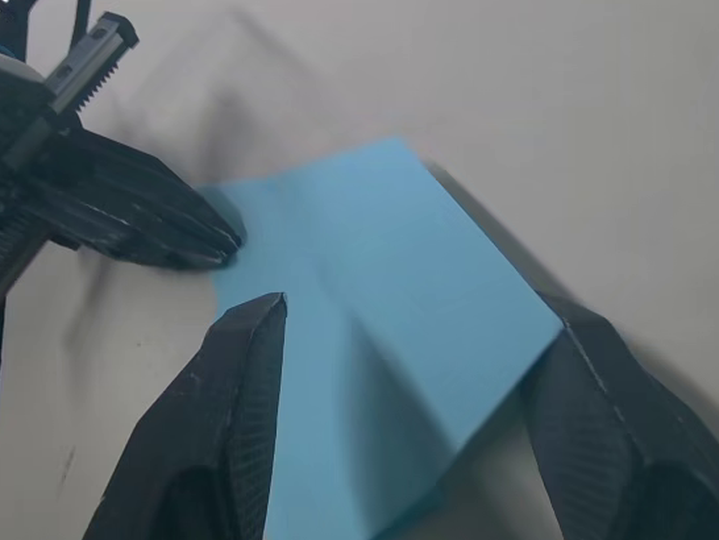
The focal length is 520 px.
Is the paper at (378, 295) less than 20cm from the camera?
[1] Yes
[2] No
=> 1
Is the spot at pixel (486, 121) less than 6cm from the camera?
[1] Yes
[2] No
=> 2
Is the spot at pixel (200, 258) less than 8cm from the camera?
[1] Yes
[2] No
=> 2
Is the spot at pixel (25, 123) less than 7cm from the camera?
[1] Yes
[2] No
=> 2
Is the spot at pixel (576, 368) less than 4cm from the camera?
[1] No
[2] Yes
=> 1
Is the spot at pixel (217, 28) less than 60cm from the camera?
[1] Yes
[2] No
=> 1
